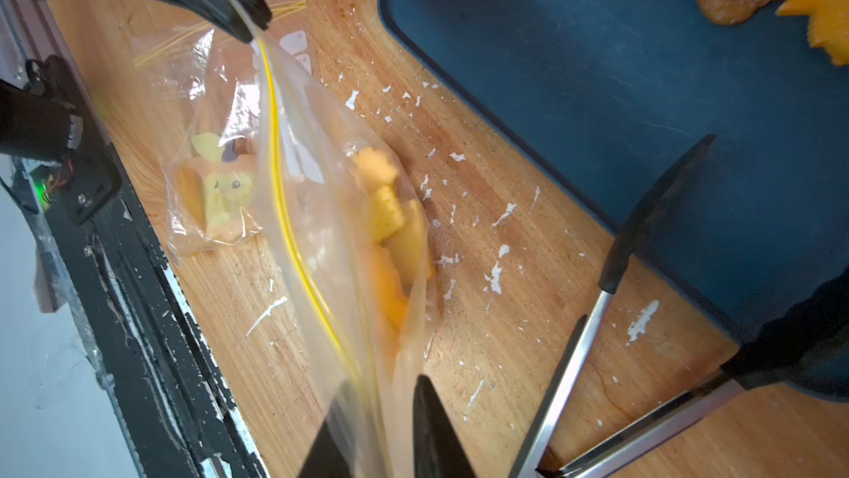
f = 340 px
### To center the dark blue tray at column 544, row 9 on the gripper's axis, what sideways and vertical motion is required, in inches?
Right: 4.5 in, up: 3.8 in

